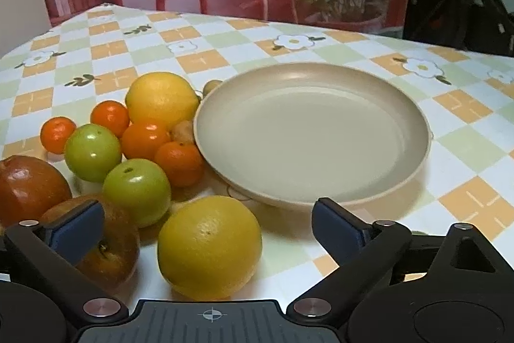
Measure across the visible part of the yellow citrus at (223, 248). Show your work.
Real size ≈ 5.4 cm
Opposite edges: (157, 248), (261, 248)
Size in the image = 261 − 157 = 104 px
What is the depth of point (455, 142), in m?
0.268
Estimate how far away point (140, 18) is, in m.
0.621
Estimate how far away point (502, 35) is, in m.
0.816
